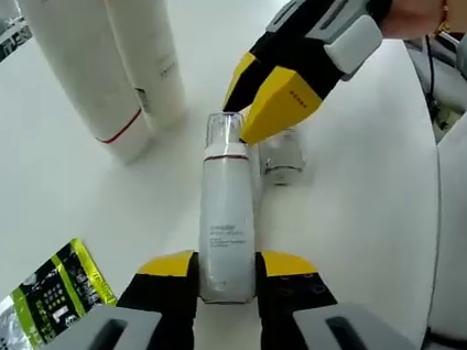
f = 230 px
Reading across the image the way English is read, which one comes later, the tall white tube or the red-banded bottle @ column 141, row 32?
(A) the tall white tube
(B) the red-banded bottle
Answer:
(B) the red-banded bottle
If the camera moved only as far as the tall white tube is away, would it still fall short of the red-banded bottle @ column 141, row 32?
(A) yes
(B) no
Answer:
(A) yes
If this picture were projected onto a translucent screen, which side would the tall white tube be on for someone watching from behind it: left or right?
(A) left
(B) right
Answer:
(B) right
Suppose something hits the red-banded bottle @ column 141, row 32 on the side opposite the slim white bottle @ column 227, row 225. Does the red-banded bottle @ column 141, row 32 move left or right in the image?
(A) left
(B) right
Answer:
(B) right
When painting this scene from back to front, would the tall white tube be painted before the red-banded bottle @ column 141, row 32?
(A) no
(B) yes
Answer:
(A) no
